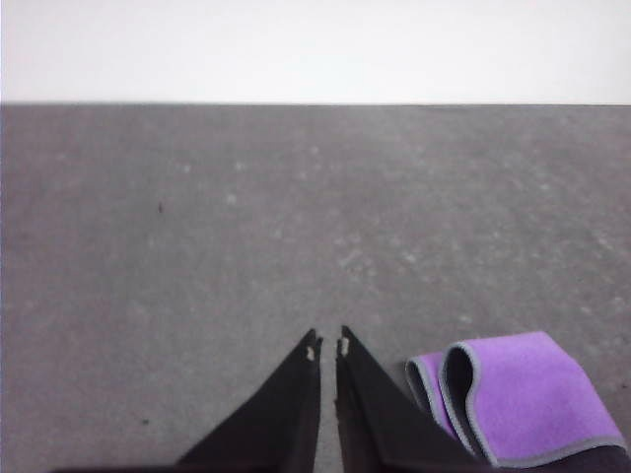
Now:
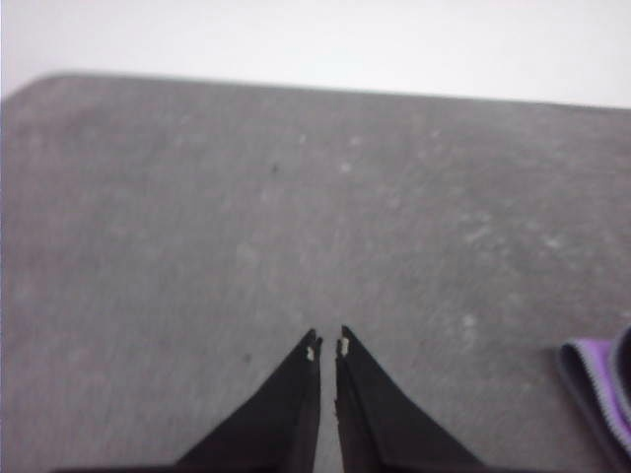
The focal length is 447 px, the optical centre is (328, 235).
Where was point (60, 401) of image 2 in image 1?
out of view
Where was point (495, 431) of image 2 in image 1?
hidden
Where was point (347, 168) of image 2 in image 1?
[233, 199]
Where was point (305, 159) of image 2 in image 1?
[190, 193]
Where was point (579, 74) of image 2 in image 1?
[440, 77]
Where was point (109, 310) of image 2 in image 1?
[8, 394]
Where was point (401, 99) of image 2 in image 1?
[283, 110]
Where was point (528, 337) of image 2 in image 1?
[386, 354]
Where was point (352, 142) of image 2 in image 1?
[236, 168]
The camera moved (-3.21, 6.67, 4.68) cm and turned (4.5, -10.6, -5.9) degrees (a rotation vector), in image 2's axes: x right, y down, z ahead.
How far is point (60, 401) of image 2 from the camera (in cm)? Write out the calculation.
Same point in image 1: out of view, so can't triangulate
Estimated depth ≈ 23.8 cm
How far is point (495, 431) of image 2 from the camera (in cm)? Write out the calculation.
Same point in image 1: hidden, so can't triangulate
Estimated depth ≈ 24.7 cm
